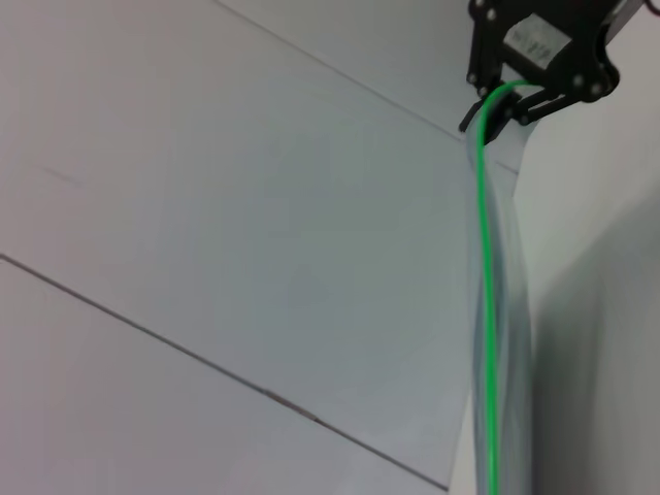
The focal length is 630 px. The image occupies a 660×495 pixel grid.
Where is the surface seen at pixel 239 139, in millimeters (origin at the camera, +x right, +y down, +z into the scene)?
(-91, -122, 691)

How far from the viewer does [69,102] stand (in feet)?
2.10

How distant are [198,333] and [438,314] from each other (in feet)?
0.83

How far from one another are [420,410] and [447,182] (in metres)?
0.29

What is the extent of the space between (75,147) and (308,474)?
0.38 m

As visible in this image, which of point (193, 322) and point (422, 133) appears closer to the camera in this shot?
point (193, 322)

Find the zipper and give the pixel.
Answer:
(489,310)

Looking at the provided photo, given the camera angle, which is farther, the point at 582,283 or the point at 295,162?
the point at 295,162

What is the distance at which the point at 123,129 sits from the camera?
2.125 feet

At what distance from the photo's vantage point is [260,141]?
27.49 inches

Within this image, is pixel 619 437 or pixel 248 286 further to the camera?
pixel 248 286

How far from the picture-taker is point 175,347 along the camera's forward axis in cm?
55.0

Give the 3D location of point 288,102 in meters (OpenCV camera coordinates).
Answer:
(-0.041, -0.174, 0.740)

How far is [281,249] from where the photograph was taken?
63.9 centimetres

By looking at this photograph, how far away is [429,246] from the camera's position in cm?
70.4

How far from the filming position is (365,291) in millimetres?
647

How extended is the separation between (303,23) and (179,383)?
507 millimetres

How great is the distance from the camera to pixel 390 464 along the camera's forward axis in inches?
22.32
